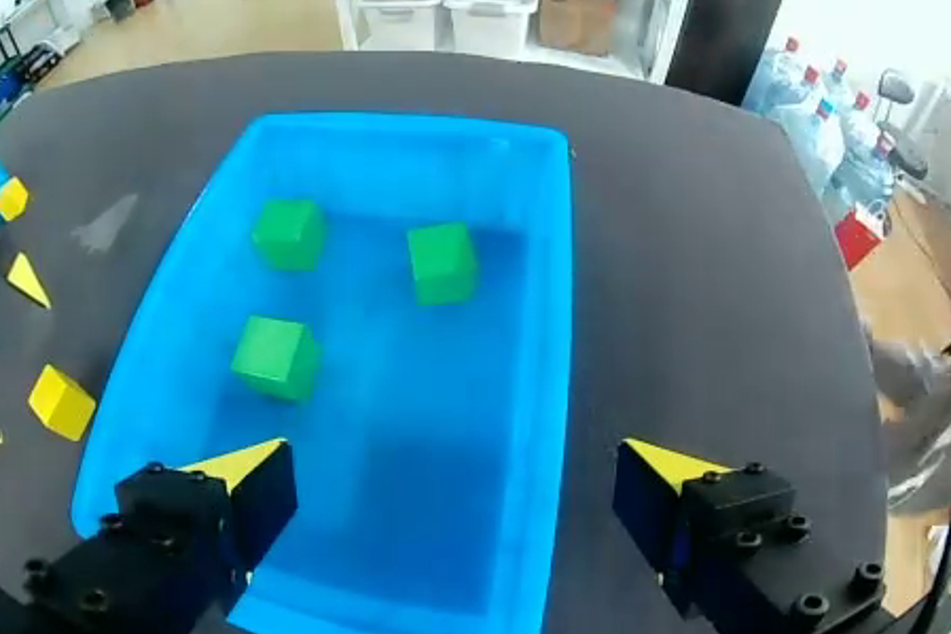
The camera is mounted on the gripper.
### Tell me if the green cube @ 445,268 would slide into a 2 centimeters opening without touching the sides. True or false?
false

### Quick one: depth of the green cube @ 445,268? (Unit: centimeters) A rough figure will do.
21 centimeters from the camera.

